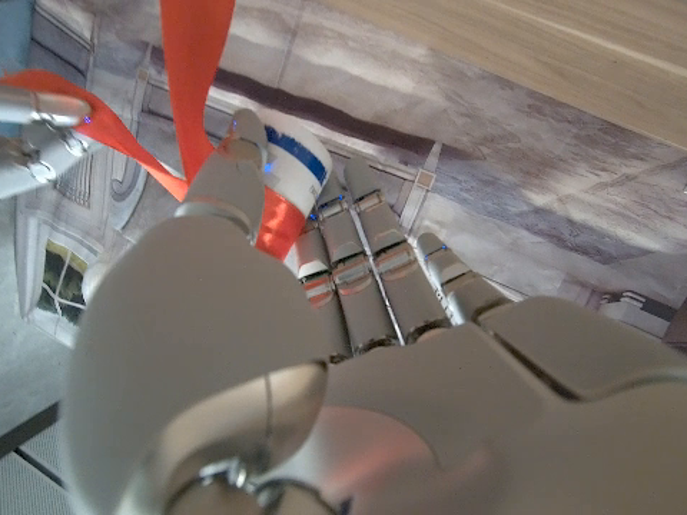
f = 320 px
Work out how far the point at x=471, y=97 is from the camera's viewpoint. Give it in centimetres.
roughly 53.8 centimetres

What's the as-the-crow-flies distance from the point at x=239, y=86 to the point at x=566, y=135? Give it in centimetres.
roughly 56.3 centimetres

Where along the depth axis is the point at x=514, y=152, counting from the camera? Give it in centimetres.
roughly 53.1 centimetres

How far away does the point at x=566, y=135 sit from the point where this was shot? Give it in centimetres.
roughly 52.6 centimetres

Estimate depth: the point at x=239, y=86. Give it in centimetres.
roughly 60.4 centimetres

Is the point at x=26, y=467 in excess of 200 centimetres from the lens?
no

